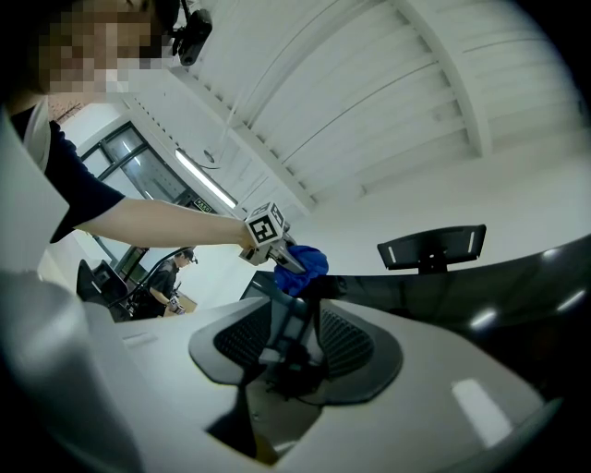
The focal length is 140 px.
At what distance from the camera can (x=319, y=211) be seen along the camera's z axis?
5.371 feet

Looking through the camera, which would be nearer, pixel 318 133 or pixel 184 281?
pixel 318 133

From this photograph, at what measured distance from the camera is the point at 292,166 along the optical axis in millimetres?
1517

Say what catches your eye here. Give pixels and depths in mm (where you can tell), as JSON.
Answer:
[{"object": "TV", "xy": [480, 286]}, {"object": "cloth", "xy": [305, 261], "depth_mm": 360}]

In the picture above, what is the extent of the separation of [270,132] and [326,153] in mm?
639

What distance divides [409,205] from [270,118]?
4.770ft

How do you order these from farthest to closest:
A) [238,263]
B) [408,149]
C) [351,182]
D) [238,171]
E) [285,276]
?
[238,263], [238,171], [351,182], [408,149], [285,276]

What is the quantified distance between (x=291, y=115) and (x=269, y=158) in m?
0.51

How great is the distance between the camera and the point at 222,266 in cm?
238.6

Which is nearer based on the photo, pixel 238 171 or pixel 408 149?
pixel 408 149

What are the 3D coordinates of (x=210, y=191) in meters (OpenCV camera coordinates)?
(-1.692, -0.788, 2.418)

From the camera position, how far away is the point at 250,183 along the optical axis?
2.03 meters

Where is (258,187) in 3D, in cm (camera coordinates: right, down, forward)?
(-58.6, -68.0, 201.6)

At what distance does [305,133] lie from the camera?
1.16 meters

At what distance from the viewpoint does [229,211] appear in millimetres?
2616

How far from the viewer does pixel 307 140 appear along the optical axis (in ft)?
3.98

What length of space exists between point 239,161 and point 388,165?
1810 millimetres

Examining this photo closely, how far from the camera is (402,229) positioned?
765 millimetres
